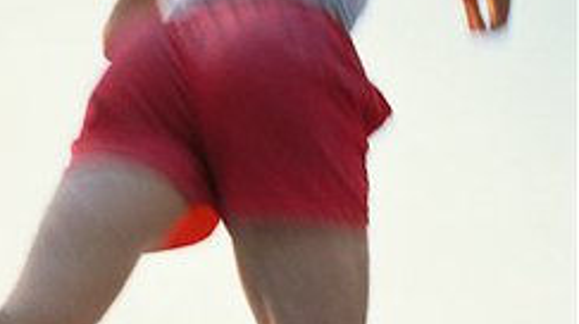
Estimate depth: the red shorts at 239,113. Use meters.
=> It's roughly 1.92 m from the lens.
